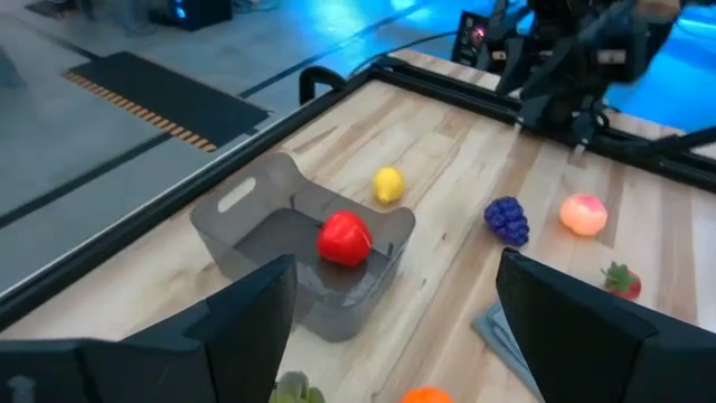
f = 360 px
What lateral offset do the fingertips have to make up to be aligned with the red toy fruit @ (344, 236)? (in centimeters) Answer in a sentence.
To line the gripper up with the red toy fruit @ (344, 236), it needs to move 3.0 centimeters left.
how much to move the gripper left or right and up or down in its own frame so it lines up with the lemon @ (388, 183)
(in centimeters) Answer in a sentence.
Aligning the claw with the lemon @ (388, 183) in gripper coordinates takes 2.4 centimeters right and 7.9 centimeters down.
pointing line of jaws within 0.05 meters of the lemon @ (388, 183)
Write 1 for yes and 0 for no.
0
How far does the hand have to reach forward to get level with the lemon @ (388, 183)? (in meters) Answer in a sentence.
Moving straight along its axis, the tool tip reaches the level of the lemon @ (388, 183) after 0.356 meters.
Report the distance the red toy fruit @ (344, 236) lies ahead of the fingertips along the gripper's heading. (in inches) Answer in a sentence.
Depth-wise, along the approach, the red toy fruit @ (344, 236) lies in front of the fingers by 9.9 inches.
